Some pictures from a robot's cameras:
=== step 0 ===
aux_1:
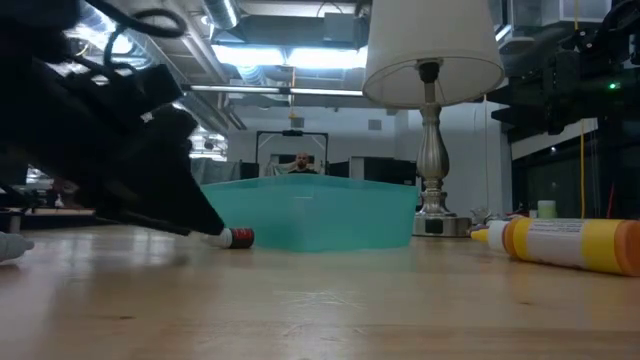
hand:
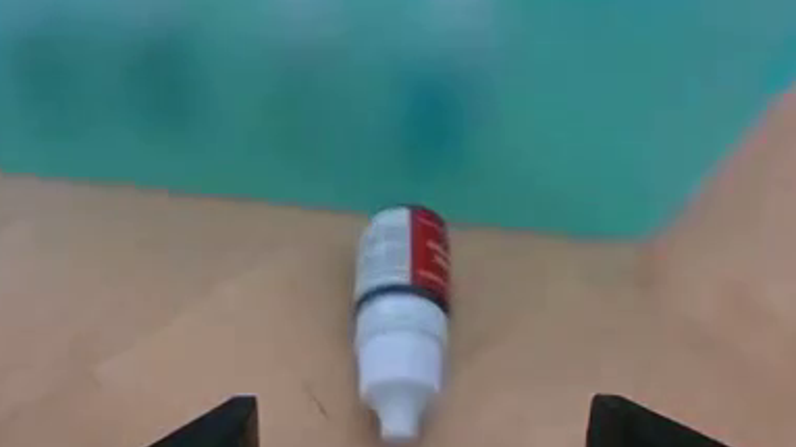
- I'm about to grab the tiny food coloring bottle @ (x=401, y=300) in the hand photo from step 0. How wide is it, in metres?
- 0.017 m
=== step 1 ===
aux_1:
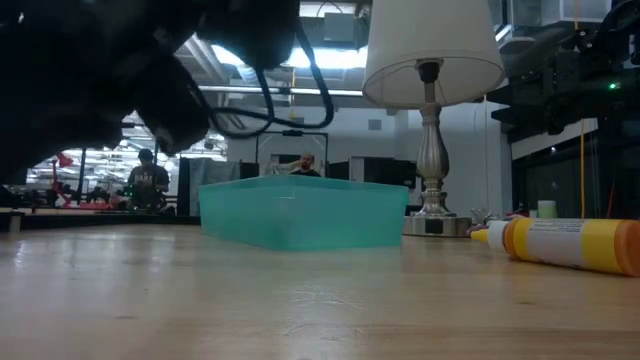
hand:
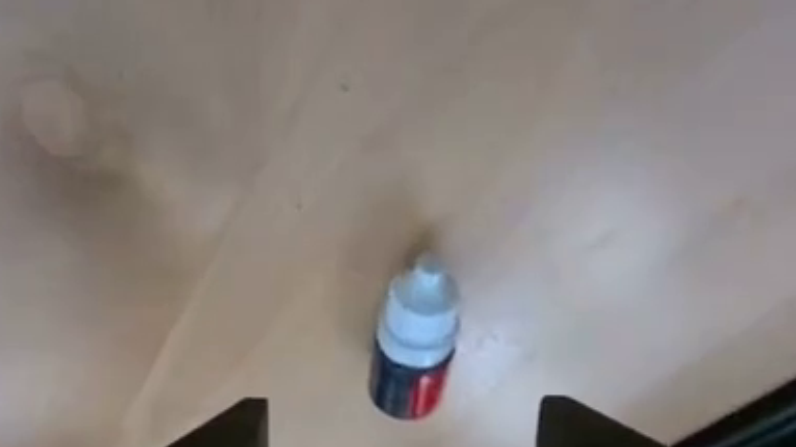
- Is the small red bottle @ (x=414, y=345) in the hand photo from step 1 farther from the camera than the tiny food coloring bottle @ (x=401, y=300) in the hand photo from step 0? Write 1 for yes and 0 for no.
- 1
